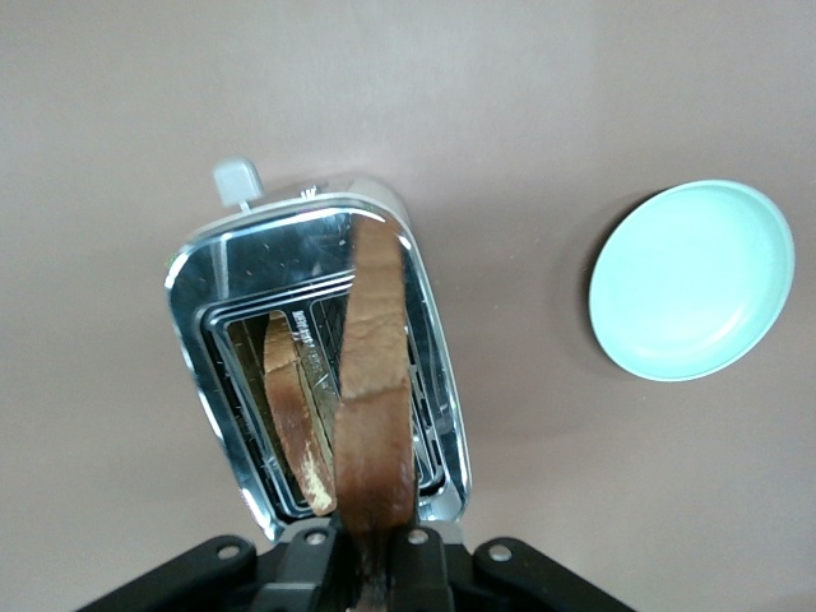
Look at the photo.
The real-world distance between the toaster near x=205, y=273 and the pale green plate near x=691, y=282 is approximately 44.7 cm.
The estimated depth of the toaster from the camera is 27.4 cm.
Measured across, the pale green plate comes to 20.3 cm.
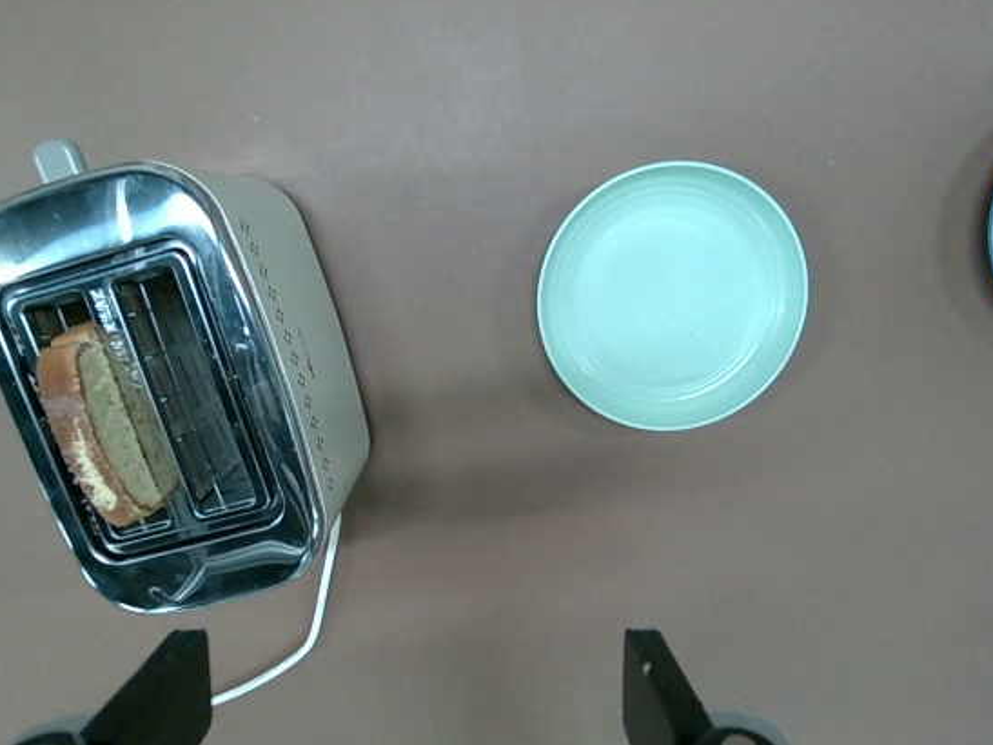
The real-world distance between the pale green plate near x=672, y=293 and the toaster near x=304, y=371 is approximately 28.7 cm.
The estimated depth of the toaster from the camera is 42.3 cm.
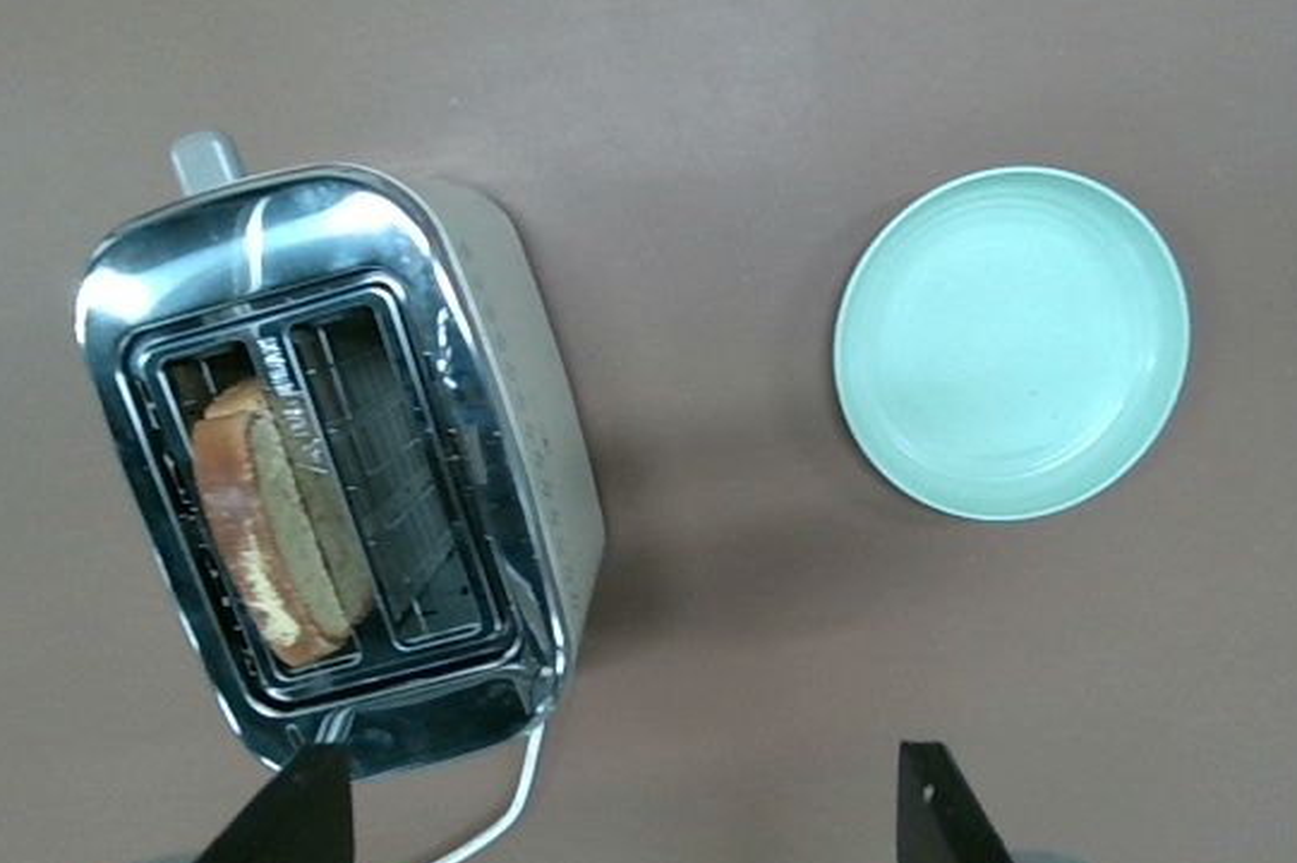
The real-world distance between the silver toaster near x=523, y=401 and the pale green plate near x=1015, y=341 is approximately 29.6 cm.
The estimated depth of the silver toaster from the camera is 40.1 cm.
